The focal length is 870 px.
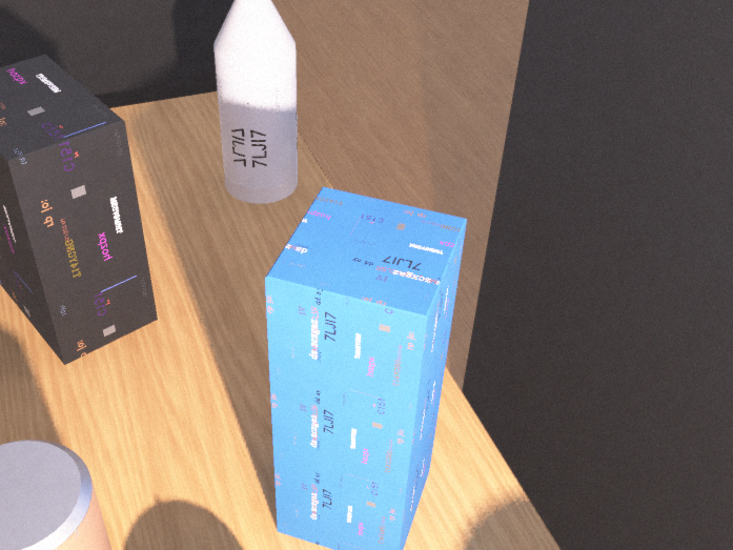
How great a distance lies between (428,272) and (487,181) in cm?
164.9

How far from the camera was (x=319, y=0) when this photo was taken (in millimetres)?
2692

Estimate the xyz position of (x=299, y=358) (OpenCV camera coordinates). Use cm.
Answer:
(-3.1, 3.8, 39.7)

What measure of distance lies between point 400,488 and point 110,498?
187 millimetres

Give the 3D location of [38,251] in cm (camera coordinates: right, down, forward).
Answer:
(-19.9, -1.4, 52.6)

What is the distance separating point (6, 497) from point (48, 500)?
0.018 meters

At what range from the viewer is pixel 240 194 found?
2.413 ft

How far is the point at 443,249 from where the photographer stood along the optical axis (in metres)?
0.389

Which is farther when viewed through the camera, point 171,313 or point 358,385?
point 171,313

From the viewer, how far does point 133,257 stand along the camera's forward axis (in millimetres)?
579

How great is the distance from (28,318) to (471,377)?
838 millimetres

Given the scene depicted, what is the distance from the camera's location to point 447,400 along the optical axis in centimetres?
58.1

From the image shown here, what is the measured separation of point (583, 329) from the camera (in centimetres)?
100.7

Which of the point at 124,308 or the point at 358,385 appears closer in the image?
the point at 358,385

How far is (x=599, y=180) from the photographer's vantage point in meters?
0.913

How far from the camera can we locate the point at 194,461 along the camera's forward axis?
1.754 ft

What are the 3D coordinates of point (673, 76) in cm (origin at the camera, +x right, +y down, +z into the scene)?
(27.1, -17.5, 77.5)

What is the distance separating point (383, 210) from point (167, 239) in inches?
13.10

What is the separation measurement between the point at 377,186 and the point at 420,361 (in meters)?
1.605

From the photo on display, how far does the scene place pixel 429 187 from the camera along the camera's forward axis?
77.38 inches
